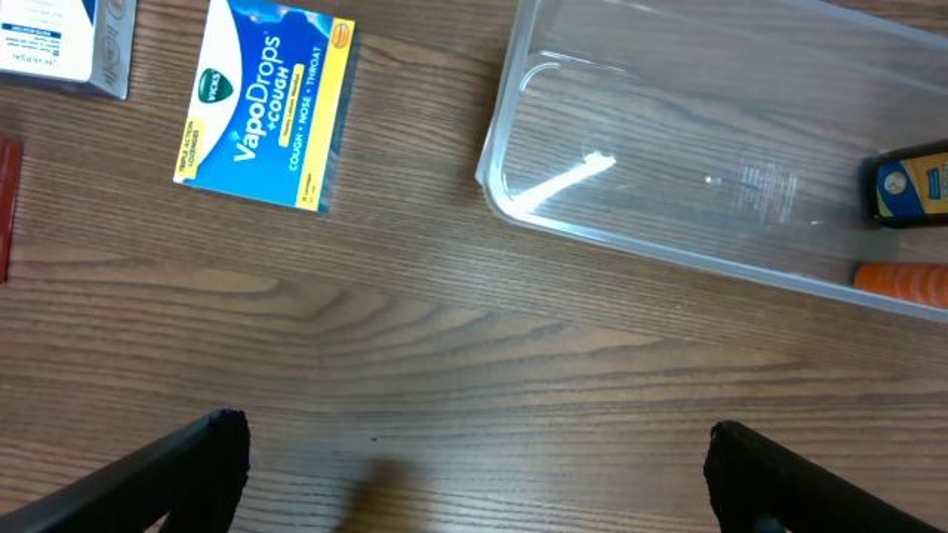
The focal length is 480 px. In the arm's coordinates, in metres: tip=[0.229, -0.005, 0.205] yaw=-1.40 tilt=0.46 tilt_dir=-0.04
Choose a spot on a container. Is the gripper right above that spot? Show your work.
Container: at (699, 116)
Going straight down, the gripper lands at: (438, 315)
Gap right in the image ≈ 0.175 m
Gap up in the image ≈ 0.135 m
Image right, in the arm's axes = (cos(yaw), sin(yaw)) = (cos(-1.40), sin(-1.40)) = (0.170, -0.985)
Image up, in the arm's axes = (-sin(yaw), cos(yaw)) = (0.985, 0.170)
Move = gap right × image right + gap up × image up = 0.175 × (0.170, -0.985) + 0.135 × (0.985, 0.170) = (0.163, -0.149) m
Goal = tip + move = (0.229, -0.005) + (0.163, -0.149) = (0.392, -0.154) m
Distance to move = √(0.163² + (-0.149)²) = 0.221 m
Lined up (within 0.02 m)? 0.221 ≥ 0.02, so no
